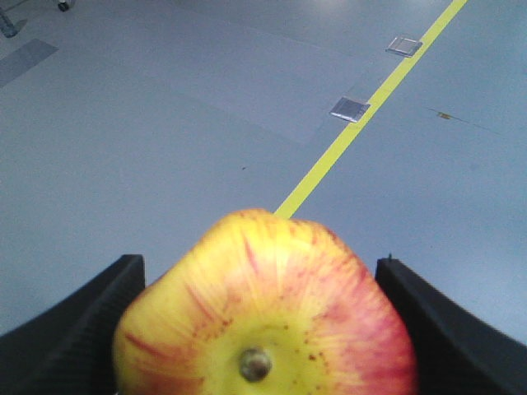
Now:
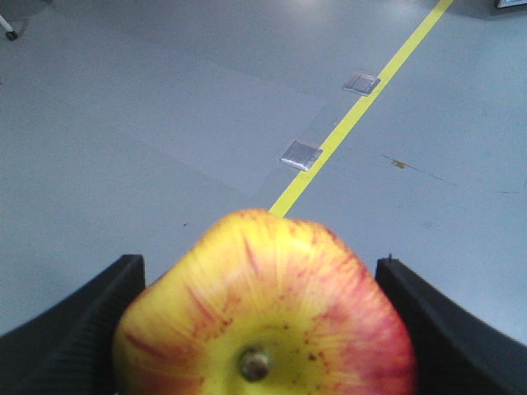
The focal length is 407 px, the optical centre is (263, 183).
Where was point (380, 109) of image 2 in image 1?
[424, 69]
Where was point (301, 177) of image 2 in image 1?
[351, 127]
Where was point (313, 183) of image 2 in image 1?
[362, 133]
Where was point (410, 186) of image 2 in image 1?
[455, 134]
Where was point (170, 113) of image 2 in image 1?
[222, 74]
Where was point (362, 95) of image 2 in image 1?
[406, 57]
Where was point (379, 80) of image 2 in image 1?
[421, 43]
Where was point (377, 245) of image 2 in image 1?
[425, 186]
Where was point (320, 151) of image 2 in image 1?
[368, 105]
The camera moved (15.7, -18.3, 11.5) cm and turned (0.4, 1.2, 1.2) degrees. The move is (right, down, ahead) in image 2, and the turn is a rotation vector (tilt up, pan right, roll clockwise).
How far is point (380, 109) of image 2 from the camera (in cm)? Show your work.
Same point in image 1: (424, 69)
Lens distortion: small
Corrected for the turn = (424, 69) rotated by (-0.4, -1.2, -1.2) degrees = (412, 70)
Disparity in y = 70 - 109 = -39 px
Pixels from centre = 70 - 183 = -113 px
Depth = (focal length · move down - pixels from centre · move ahead) / disparity = (407 · (-18.3) - (-113) · 11.5) / (-39) = (-7448.1 - (-1299.5)) / (-39) = -6148.6 / (-39) = 157.7 cm
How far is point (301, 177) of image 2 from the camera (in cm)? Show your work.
Same point in image 1: (351, 127)
Lens distortion: small
Corrected for the turn = (351, 127) rotated by (-0.4, -1.2, -1.2) degrees = (341, 128)
Disparity in y = 128 - 177 = -49 px
Pixels from centre = 128 - 183 = -55 px
Depth = (focal length · move down - pixels from centre · move ahead) / disparity = (407 · (-18.3) - (-55) · 11.5) / (-49) = (-7448.1 - (-632.5)) / (-49) = -6815.6 / (-49) = 139.1 cm
